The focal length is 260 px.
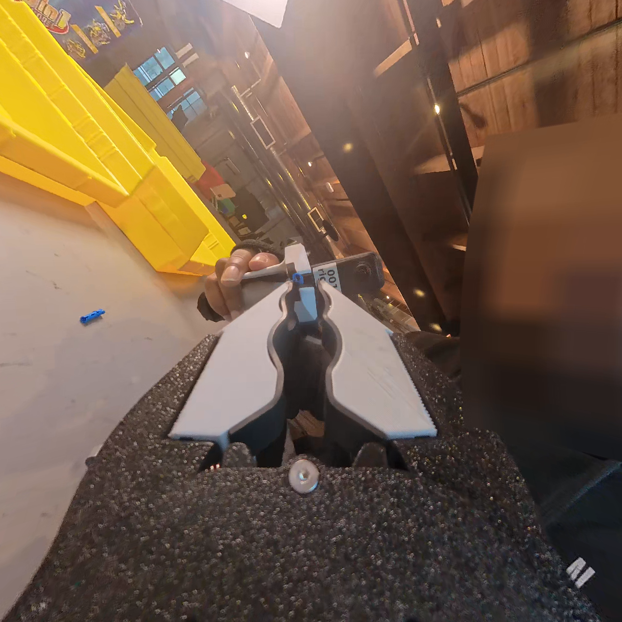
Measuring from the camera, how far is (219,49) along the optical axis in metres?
4.366

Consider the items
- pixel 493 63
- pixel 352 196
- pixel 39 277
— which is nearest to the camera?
pixel 39 277

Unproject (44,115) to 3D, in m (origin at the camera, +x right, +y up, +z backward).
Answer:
(-0.330, 0.242, -0.322)

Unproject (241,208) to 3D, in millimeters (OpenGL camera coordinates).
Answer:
(-1276, 1886, -4815)

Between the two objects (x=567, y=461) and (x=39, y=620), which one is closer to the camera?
(x=39, y=620)

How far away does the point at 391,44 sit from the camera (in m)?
2.814

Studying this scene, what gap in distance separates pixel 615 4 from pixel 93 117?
295.2 centimetres

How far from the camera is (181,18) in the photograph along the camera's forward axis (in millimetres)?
4016

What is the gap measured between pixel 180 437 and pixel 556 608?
7.3 cm

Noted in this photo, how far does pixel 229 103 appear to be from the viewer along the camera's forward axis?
4.737 metres

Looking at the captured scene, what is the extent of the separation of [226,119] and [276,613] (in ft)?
20.181

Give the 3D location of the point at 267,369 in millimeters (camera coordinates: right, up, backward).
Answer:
(-14, -18, -81)

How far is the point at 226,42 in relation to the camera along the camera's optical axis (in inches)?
169.39

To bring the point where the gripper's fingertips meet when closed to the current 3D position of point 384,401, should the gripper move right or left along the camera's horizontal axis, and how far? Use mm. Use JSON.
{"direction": "right", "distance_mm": 20}

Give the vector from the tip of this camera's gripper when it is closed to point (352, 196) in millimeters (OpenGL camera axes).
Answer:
(656, 1809, -3992)

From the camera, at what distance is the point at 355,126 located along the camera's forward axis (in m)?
3.576

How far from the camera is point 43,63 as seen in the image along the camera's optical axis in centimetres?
32.2

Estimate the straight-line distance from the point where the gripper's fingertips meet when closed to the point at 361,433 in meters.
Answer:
0.098

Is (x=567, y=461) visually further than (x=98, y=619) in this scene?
Yes

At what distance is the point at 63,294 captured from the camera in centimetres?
20.6

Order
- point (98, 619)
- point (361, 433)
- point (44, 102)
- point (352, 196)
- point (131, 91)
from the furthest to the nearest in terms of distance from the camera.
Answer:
point (352, 196) → point (131, 91) → point (44, 102) → point (361, 433) → point (98, 619)

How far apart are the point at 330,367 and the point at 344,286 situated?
22.6cm

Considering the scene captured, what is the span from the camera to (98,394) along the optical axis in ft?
0.571

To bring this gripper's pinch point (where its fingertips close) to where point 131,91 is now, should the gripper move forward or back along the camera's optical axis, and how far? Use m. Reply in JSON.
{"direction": "forward", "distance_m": 0.586}

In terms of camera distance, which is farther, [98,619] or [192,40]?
[192,40]

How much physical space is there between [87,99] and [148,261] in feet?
0.679

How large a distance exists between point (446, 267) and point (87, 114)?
4991mm
